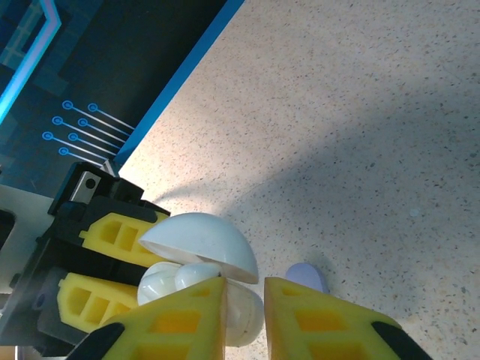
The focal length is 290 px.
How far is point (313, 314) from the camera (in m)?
0.071
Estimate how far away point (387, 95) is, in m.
0.326
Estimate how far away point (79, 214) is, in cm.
14.6
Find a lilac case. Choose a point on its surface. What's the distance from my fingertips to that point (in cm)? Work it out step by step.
Where the fingertips would meet: at (245, 292), depth ≈ 9.3 cm
Lilac case: at (306, 277), depth ≈ 29.0 cm
Forward = object depth - fingertip depth = 29.0 - 9.3 = 19.7 cm
Right of the fingertips ≈ 6.3 cm
Down from the fingertips ≈ 5.8 cm
Distance = √(forward² + right² + down²) = √(19.7² + 6.3² + 5.8²) = 21.5 cm
